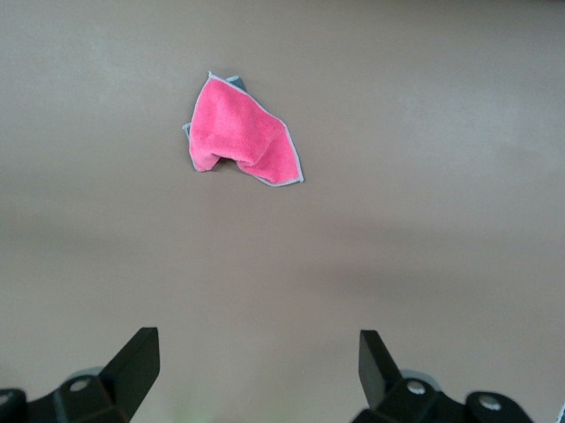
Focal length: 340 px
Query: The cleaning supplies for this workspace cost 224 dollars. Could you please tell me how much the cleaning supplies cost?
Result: 224 dollars
Query: how far away is the spot at x=550, y=169 from the towel at x=243, y=141
Answer in a sentence.
Result: Going straight from the towel at x=243, y=141 to the spot at x=550, y=169 covers 523 millimetres.
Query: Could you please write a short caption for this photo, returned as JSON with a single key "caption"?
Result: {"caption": "A pink cloth with pale blue edging on a plain greyish-beige surface, with two dark gripper fingers in the foreground"}
Query: What is the depth value of the spot at x=19, y=122? Answer in a sentence.
Result: From where the picture was taken, the spot at x=19, y=122 is about 519 millimetres away.
Query: the towel at x=243, y=141 or the spot at x=550, y=169 nearer to camera
Answer in a sentence.
Result: Depth-wise, of the towel at x=243, y=141 and the spot at x=550, y=169, the nearer is the towel at x=243, y=141.
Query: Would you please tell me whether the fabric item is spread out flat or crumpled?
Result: Crumpled
Query: farther from camera: the spot at x=161, y=67 or the spot at x=210, y=333? Answer in a sentence.
Result: Looking at the spot at x=161, y=67 and the spot at x=210, y=333, the one further back is the spot at x=210, y=333.
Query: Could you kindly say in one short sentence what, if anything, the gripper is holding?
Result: The gripper is not holding anything.
